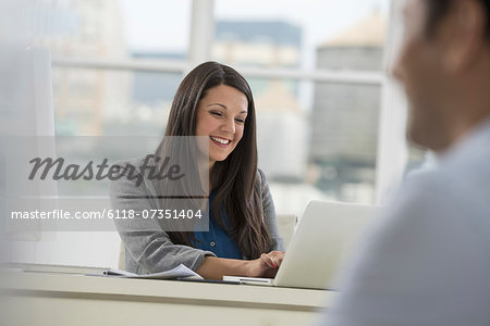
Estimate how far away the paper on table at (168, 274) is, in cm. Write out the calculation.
Edge pixels: (103, 273), (199, 275)
Actual span ≈ 17.1 cm
Span in pixels = √((199 − 103)² + (275 − 273)²) = 96 px
Focal length ≈ 1570 px
Distance from the camera = focal length × actual span / span in pixels = 1570 × 17.1 / 96 = 279.7 cm
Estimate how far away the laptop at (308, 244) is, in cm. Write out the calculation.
Edge pixels: (223, 279), (376, 207)
Actual span ≈ 30.2 cm
Span in pixels = √((376 − 223)² + (279 − 207)²) = 169 px
Distance from the camera = focal length × actual span / span in pixels = 1570 × 30.2 / 169 = 280.6 cm
